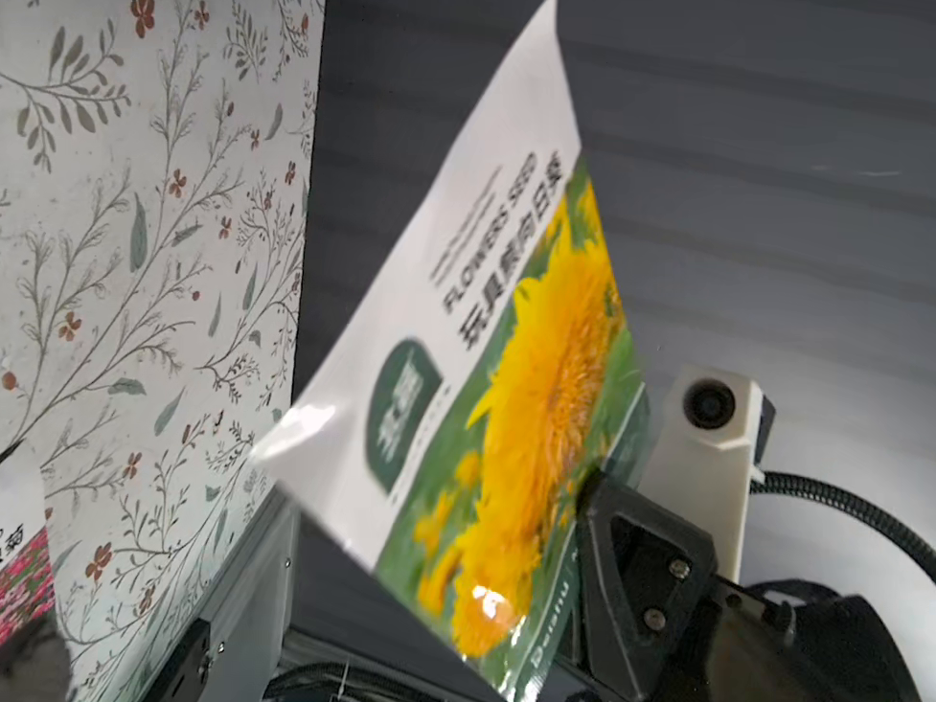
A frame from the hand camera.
Aligning the TCP with the sunflower packet at (476, 391) requires a shift to the right.
The forward offset of the sunflower packet at (476, 391) from the gripper's fingertips along the tool axis is five centimetres.
